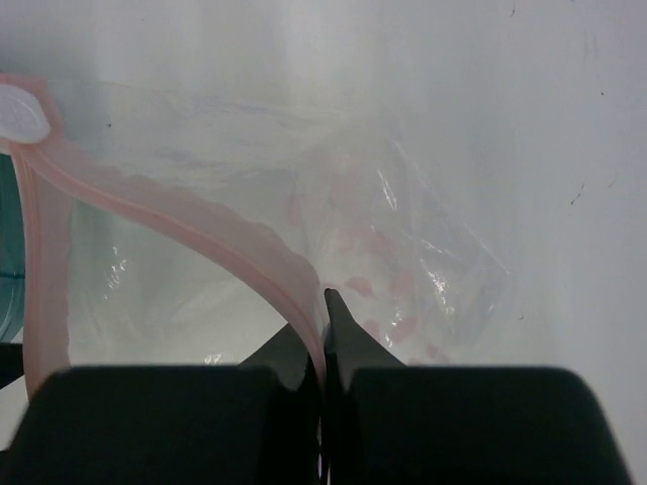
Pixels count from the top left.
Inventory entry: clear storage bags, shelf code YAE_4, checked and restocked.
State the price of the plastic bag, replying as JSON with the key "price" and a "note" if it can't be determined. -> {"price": null, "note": "The price can't be told from the photo."}
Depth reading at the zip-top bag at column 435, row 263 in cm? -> The range from the camera to the zip-top bag at column 435, row 263 is 36.4 cm.
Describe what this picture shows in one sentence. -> A dark two-fingered gripper is at the pink edge of a clear plastic bag with a white slider, above a scuffed white surface, with part of a teal object at the left edge.
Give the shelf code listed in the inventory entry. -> YAE_4
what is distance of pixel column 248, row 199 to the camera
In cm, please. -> In camera coordinates, pixel column 248, row 199 has a depth of 35.3 cm.
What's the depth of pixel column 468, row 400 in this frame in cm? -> Pixel column 468, row 400 is at a depth of 3.3 cm.
